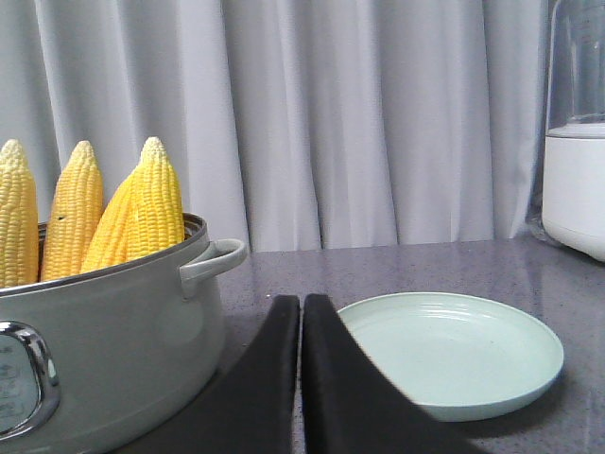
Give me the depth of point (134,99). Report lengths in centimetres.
75.9
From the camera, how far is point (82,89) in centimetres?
78.6
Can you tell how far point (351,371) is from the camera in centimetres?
8.1
